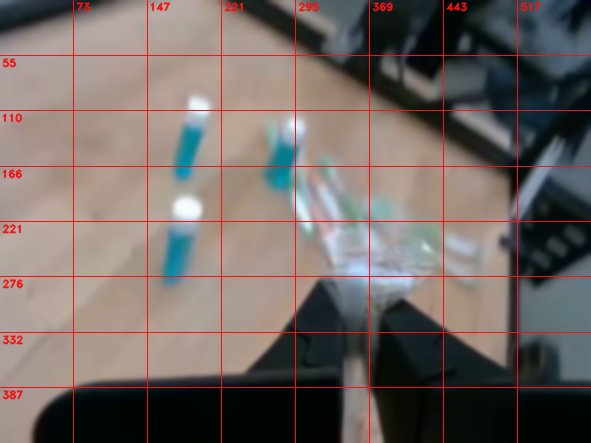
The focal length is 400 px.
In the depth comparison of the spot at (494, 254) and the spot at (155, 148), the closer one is the spot at (155, 148).
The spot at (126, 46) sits 56 centimetres from the camera.
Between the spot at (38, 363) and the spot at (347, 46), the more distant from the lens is the spot at (347, 46).
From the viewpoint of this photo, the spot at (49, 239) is 36 centimetres away.
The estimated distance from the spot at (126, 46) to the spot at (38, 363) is 43 centimetres.
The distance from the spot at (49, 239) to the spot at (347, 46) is 62 centimetres.
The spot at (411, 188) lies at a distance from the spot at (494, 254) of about 16 centimetres.
